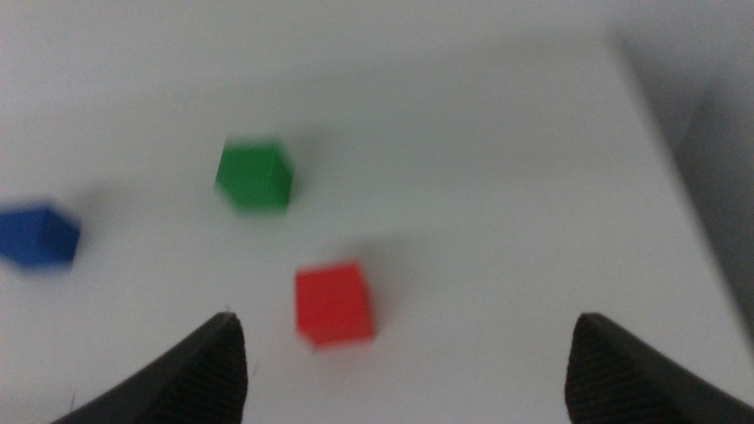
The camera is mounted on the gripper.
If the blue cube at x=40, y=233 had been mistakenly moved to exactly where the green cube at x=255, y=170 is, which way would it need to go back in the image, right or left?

left

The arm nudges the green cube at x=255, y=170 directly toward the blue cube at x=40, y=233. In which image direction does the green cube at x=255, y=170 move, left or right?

left

